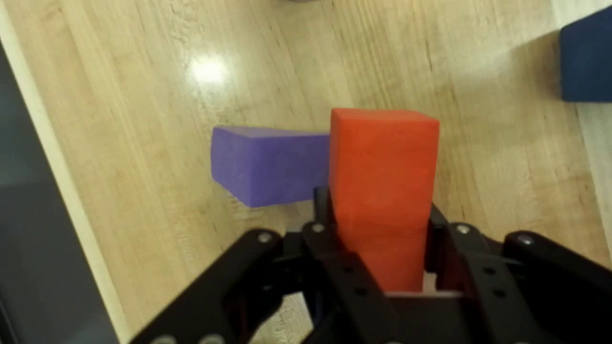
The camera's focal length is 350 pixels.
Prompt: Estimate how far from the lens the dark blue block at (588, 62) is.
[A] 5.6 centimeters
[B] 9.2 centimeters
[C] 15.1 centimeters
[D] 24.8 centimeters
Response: C

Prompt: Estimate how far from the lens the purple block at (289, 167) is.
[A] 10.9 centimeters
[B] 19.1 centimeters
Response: B

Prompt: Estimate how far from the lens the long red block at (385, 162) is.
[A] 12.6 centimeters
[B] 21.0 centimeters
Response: A

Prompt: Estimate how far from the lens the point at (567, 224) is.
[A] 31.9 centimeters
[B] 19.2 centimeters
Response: B

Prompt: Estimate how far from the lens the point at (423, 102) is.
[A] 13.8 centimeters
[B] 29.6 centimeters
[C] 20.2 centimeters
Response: C

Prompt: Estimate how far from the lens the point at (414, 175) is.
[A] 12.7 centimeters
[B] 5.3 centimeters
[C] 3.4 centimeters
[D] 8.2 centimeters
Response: A

